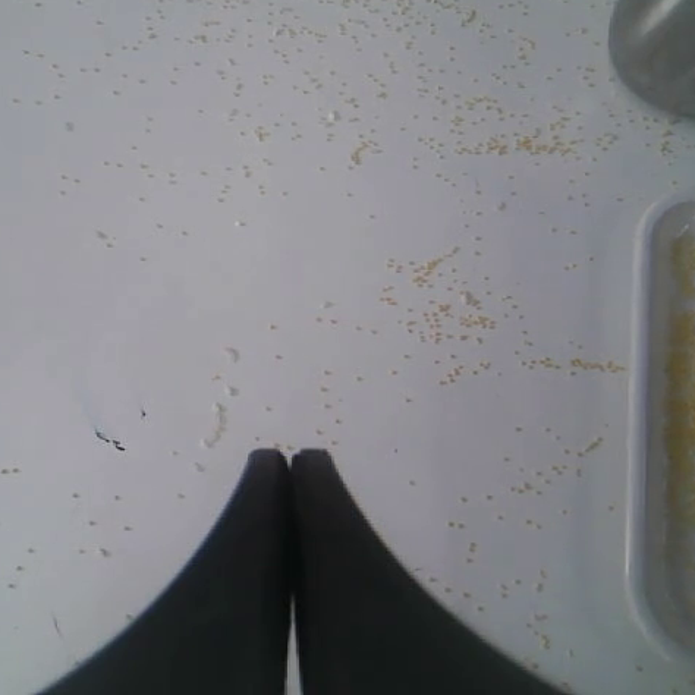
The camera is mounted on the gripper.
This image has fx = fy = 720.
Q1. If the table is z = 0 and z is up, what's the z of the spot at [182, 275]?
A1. about 0.0 cm

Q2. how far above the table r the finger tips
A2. about 17.4 cm

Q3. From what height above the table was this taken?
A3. about 29.8 cm

